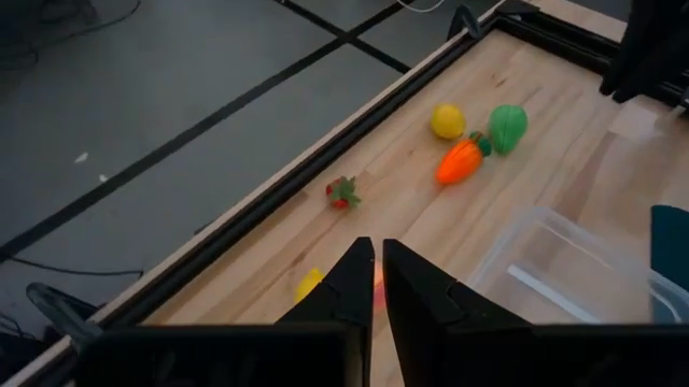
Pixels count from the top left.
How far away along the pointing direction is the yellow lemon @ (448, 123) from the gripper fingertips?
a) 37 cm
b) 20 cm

a)

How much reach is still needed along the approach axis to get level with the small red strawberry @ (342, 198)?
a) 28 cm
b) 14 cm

a)

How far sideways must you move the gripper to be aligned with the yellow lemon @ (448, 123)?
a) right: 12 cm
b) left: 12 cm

a)

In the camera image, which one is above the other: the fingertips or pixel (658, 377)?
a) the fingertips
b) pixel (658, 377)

a)

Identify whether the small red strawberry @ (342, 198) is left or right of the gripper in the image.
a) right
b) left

b)

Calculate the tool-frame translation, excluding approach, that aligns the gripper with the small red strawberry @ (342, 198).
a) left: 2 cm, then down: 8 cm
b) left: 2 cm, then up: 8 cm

a)

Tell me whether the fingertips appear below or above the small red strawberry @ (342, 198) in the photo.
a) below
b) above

a)

